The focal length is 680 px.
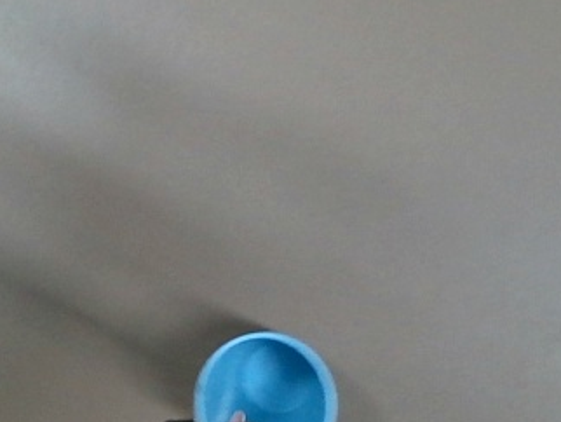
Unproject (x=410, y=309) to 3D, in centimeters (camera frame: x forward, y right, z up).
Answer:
(47.5, 9.0, -6.9)

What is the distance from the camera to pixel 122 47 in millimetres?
513

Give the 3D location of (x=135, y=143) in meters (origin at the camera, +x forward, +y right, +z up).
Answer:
(0.504, -0.110, 0.050)

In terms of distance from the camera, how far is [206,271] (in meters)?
0.49

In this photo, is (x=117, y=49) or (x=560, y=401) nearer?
(x=560, y=401)

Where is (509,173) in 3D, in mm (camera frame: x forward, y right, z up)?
(479, 160, 26)

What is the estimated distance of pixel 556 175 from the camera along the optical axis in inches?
18.76

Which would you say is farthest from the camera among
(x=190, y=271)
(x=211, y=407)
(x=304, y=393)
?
(x=190, y=271)

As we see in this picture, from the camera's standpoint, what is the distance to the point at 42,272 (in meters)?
0.50

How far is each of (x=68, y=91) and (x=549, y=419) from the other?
41.9 cm

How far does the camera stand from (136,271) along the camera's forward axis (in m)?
0.49

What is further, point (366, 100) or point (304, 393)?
point (366, 100)

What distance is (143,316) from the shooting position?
0.49 m

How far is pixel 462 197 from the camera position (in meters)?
0.48

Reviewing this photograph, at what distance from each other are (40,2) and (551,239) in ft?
1.38

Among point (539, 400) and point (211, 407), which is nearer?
point (211, 407)

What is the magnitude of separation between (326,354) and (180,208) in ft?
0.49

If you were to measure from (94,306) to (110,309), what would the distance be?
0.01 meters

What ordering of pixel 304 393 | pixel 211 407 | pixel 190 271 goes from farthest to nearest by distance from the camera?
pixel 190 271, pixel 304 393, pixel 211 407

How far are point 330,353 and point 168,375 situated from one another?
0.12 m

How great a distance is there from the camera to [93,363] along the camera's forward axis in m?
0.49

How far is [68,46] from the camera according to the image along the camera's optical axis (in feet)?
1.70

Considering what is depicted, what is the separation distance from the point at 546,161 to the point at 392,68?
4.95 inches
